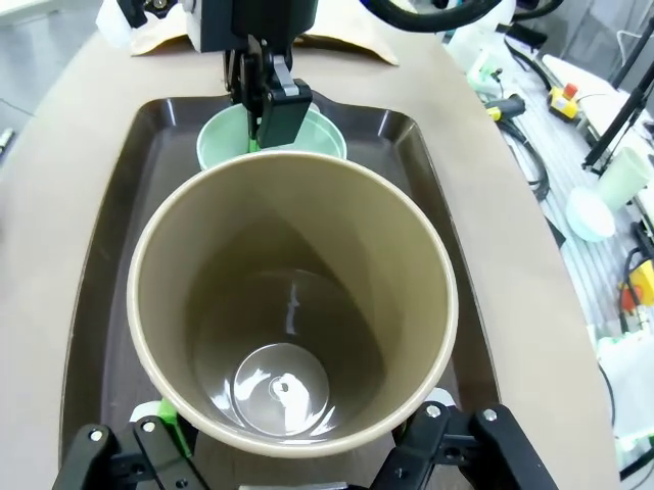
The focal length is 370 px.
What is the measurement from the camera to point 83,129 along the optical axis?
33.0 cm

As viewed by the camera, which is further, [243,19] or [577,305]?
[577,305]

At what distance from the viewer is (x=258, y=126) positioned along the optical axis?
25.8 centimetres

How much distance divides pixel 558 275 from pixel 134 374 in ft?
1.27

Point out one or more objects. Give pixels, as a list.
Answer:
- upright tan cup (291, 306)

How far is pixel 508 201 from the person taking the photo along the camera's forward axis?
0.37 m

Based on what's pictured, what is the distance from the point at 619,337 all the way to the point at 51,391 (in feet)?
2.25

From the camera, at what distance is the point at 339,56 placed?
0.48m

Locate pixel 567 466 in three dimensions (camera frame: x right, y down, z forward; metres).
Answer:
(0.206, 0.177, 0.221)

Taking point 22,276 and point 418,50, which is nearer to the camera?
point 22,276

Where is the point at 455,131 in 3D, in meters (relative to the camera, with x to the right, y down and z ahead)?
(0.168, -0.151, 0.423)

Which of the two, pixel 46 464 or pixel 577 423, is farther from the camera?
pixel 577 423

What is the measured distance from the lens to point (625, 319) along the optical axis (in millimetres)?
428

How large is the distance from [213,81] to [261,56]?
22.0 centimetres

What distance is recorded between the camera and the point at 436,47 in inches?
22.16

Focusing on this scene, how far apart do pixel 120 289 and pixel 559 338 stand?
0.37m

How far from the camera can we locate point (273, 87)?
21.9 cm

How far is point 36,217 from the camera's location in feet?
0.87
